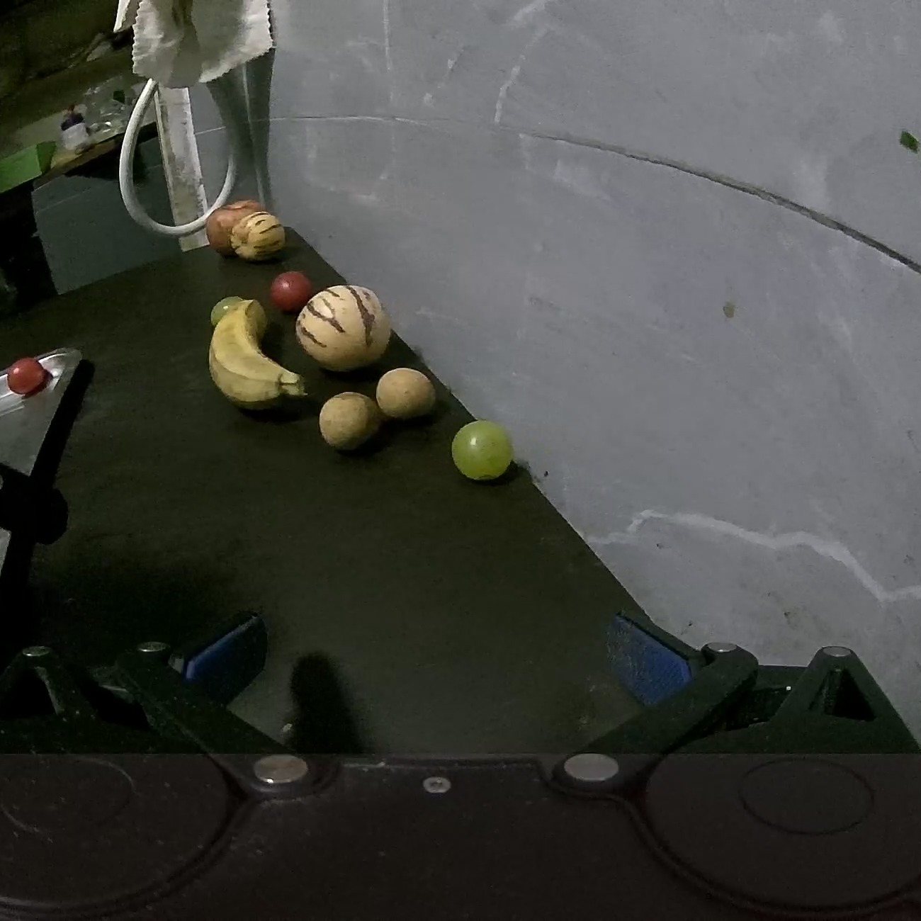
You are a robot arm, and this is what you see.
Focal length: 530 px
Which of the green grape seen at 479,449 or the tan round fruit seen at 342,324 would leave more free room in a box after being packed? the green grape
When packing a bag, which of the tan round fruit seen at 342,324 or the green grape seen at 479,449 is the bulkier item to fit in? the tan round fruit
